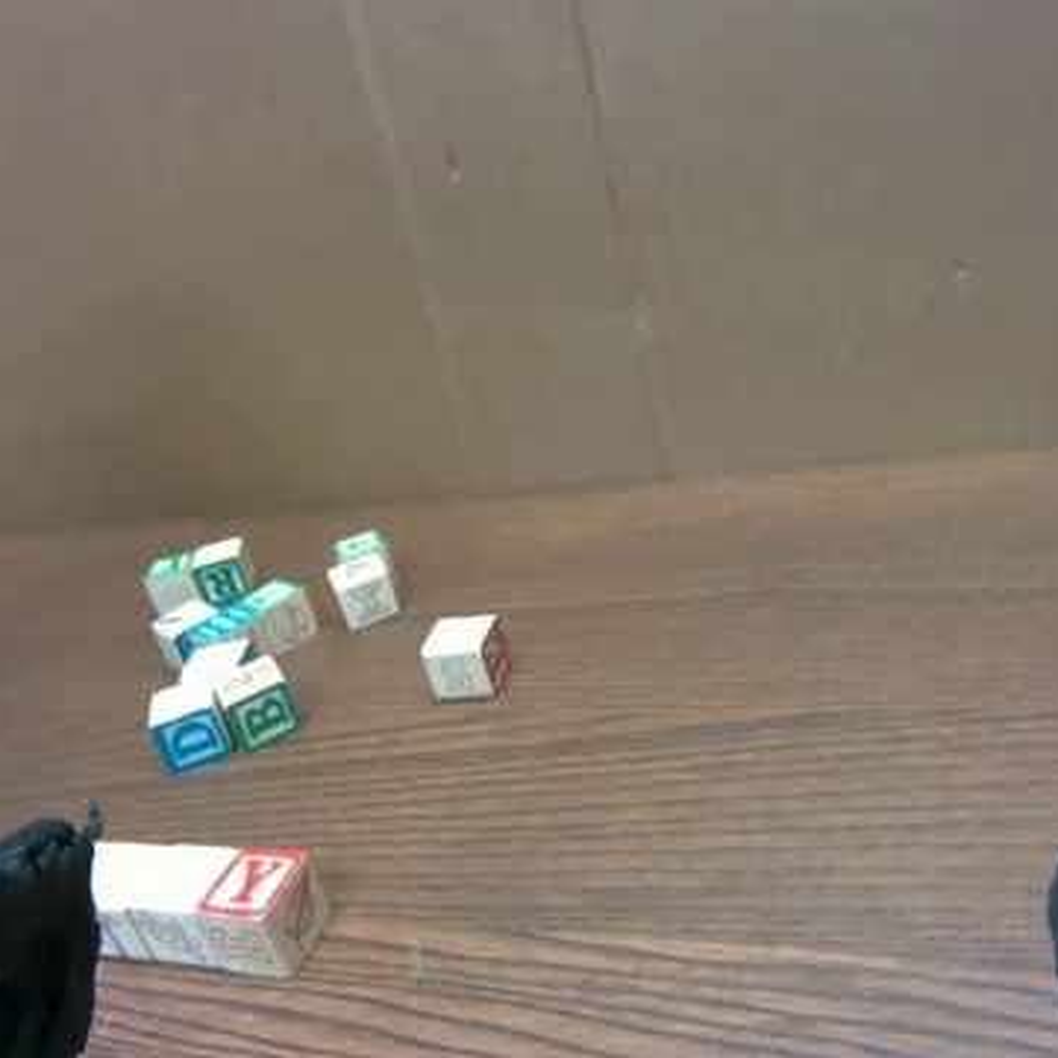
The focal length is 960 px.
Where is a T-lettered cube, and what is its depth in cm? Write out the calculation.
Pixel: (465, 648)
Opposite edges: (425, 661), (510, 654)
Apparent size = √((510 − 425)² + (661 − 654)²) = 85 px
True size ≈ 4.2 cm
Depth = focal length × true size / apparent size = 960 × 4.2 / 85 = 47.4 cm
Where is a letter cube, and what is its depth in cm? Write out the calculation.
Pixel: (183, 715)
Opposite edges: (173, 689), (202, 766)
Apparent size = √((202 − 173)² + (766 − 689)²) = 82 px
True size ≈ 4.0 cm
Depth = focal length × true size / apparent size = 960 × 4.0 / 82 = 46.8 cm
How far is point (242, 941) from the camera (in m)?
0.329
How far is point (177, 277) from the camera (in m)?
0.701
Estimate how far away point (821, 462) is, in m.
0.619
